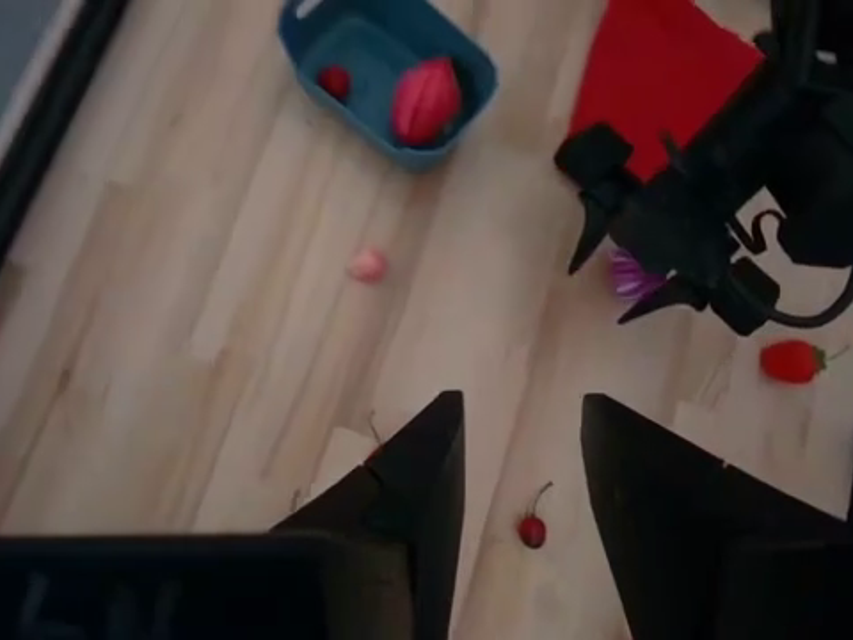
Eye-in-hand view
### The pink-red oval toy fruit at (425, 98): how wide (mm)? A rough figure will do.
53mm

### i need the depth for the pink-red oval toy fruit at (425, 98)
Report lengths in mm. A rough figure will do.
443mm

